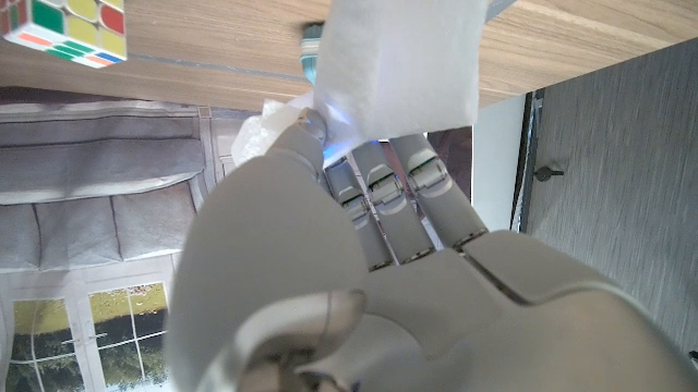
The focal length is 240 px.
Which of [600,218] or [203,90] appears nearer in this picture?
[203,90]

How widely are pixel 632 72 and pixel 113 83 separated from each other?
2.08 meters

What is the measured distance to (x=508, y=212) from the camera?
5.993 feet

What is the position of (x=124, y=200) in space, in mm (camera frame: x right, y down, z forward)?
(-525, -7, 578)

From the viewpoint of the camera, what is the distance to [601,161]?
4.351ft

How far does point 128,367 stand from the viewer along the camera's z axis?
612mm

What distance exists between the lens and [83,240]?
564 mm

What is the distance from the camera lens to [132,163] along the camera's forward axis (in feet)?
1.90

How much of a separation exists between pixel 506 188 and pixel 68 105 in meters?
2.21

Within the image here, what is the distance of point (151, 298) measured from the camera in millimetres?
615

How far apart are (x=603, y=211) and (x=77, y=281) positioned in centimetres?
214.7

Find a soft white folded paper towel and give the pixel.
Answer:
(402, 60)

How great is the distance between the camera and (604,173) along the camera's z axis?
1.31 m

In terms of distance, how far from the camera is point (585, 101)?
1.41m

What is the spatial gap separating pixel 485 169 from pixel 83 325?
2084mm

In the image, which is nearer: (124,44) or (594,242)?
(124,44)

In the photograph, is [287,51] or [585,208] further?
[585,208]

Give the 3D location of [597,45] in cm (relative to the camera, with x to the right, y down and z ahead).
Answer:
(28.1, -16.3, 27.1)
